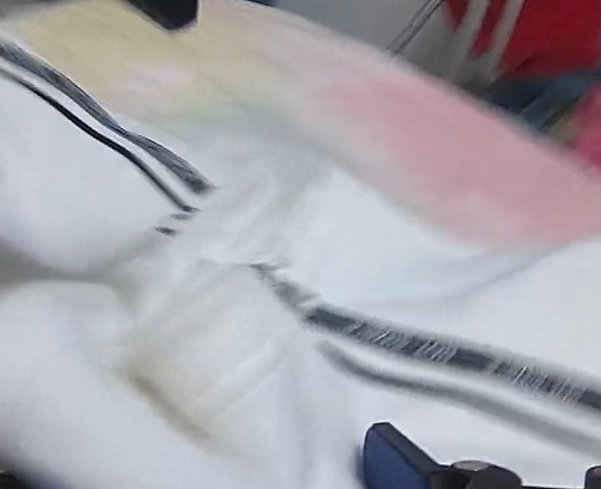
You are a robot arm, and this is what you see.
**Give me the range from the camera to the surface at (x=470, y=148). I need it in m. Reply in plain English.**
Relative to the camera, the surface at (x=470, y=148) sits at a depth of 0.558 m.

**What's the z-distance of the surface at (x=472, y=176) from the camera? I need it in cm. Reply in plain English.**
The distance between the lens and the surface at (x=472, y=176) is 51.1 cm.

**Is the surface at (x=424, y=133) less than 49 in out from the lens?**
Yes.

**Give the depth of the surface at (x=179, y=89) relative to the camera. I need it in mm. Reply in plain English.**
The surface at (x=179, y=89) sits 465 mm from the camera.

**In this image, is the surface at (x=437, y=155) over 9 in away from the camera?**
Yes.

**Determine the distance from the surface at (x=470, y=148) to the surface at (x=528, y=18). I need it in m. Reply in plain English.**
The 3D distance between the surface at (x=470, y=148) and the surface at (x=528, y=18) comes to 0.845 m.

